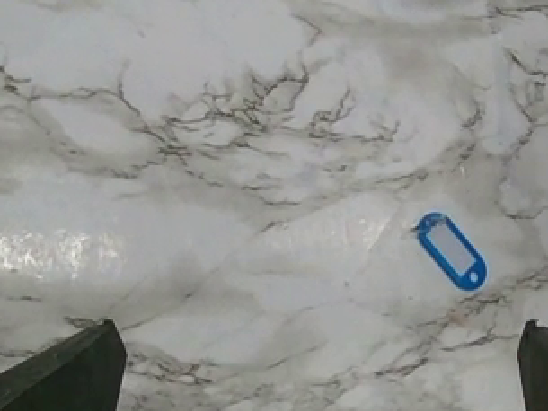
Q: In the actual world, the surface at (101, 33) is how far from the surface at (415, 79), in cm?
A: 16.6 cm
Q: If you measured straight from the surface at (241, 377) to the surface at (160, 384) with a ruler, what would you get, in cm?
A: 3.8 cm
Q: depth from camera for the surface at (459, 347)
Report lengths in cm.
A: 36.6 cm
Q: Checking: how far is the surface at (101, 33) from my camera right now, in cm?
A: 35.6 cm
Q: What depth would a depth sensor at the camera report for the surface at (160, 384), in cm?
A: 32.8 cm
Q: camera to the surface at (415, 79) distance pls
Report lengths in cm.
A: 39.3 cm
